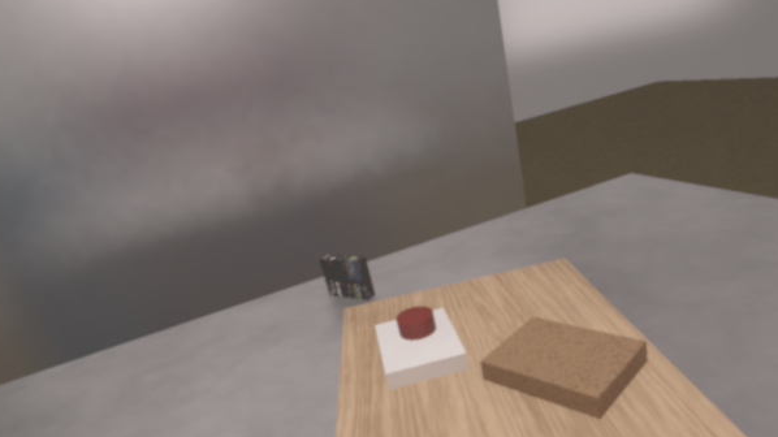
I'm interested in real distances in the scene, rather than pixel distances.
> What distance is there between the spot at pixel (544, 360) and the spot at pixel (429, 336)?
About 9.2 cm.
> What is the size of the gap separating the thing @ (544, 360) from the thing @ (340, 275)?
About 17.4 cm.
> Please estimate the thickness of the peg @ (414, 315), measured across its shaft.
About 2.8 cm.
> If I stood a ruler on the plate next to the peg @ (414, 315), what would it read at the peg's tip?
About 1.3 cm.
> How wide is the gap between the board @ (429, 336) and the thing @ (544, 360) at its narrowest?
About 1.7 cm.
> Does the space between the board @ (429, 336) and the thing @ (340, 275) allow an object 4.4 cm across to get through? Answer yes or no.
Yes.
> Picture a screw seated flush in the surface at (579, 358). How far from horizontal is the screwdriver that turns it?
About 90°.
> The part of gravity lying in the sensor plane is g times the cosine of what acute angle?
About 16°.
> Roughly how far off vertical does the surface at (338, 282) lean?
About 0°.
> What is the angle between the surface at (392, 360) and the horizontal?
About 0°.
